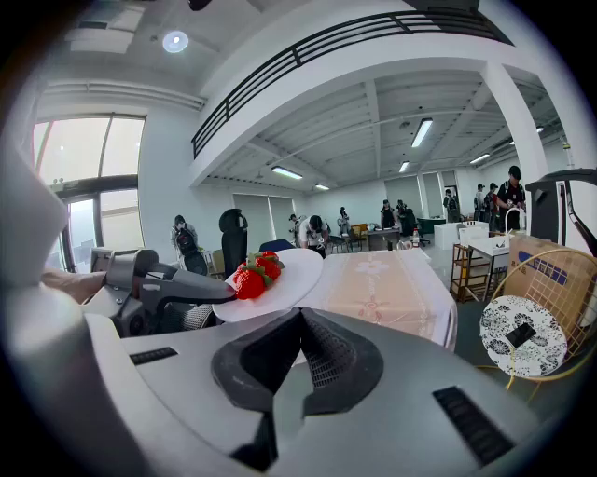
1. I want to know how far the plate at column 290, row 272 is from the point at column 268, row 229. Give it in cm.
approximately 495.8 cm
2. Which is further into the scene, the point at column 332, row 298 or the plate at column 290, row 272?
the point at column 332, row 298
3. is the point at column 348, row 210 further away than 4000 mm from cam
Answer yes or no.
yes
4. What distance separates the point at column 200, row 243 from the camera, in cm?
approximately 295.9 cm
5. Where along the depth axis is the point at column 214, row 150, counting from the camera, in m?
approximately 2.025 m
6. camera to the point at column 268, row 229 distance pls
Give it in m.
approximately 4.986 m
